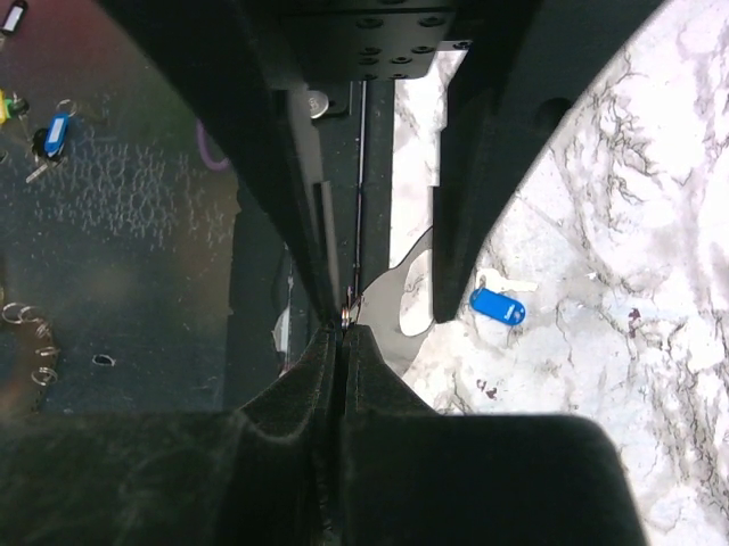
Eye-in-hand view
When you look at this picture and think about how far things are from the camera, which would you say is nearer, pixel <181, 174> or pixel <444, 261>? pixel <444, 261>
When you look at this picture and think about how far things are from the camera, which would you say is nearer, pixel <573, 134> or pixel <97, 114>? pixel <573, 134>
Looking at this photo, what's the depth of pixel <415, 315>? 404 mm
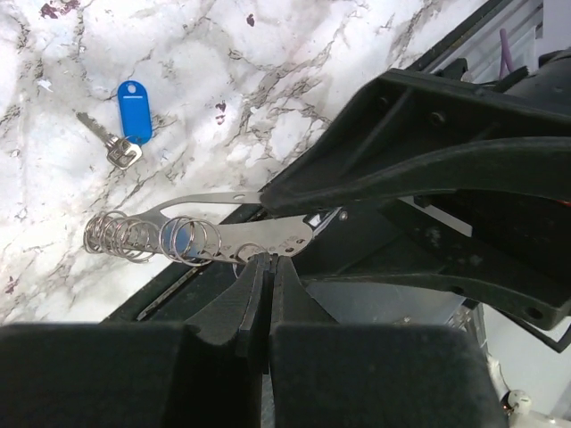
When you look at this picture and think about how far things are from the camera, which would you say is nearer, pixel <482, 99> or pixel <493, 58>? pixel <482, 99>
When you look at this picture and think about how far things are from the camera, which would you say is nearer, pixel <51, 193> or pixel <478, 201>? pixel <478, 201>
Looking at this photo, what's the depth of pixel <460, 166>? 117 mm
